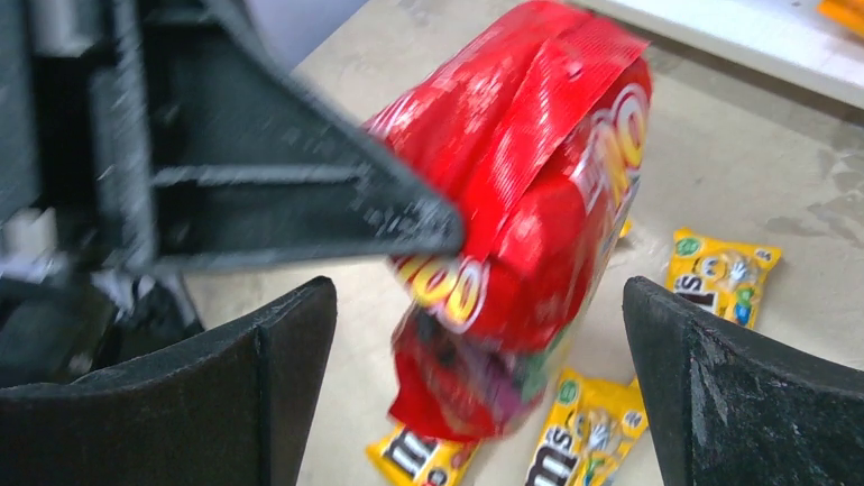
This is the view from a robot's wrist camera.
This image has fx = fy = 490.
Operator: If the packet located at column 718, row 268 is struck on the side facing away from the red pouch located at column 516, row 128, which way does it get knocked from the camera's view, left or right?
Robot: left
Operator: To crop away whatever lies beyond the red pouch located at column 516, row 128, on the side opposite the packet located at column 718, row 268, which edge of the image would you trim, right or left?
Robot: left
Operator: If I tell someone to run a cable straight from the camera to one object, which needs less cable, the packet located at column 718, row 268 or the red pouch located at column 516, row 128?
Robot: the red pouch
Operator: If the packet located at column 718, row 268 and the red pouch located at column 516, row 128 were lined up directly in front of the lens without changing how far each is from it, which would be at least partly hidden, the red pouch located at column 516, row 128 or the packet located at column 718, row 268?
Robot: the packet
